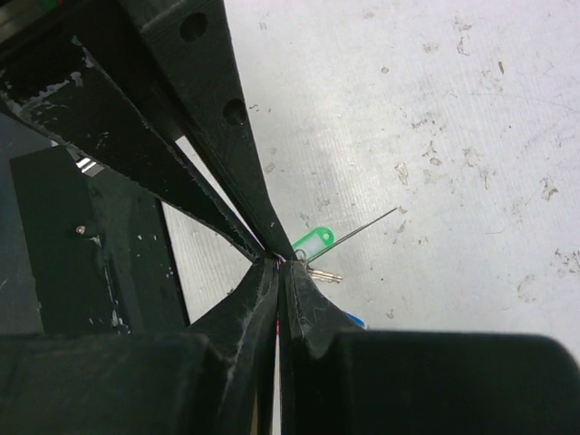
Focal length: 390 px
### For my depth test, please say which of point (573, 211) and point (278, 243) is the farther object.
point (573, 211)

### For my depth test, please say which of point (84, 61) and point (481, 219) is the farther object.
point (481, 219)

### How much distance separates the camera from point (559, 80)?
36.9 centimetres

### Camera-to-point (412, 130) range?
37.1 centimetres

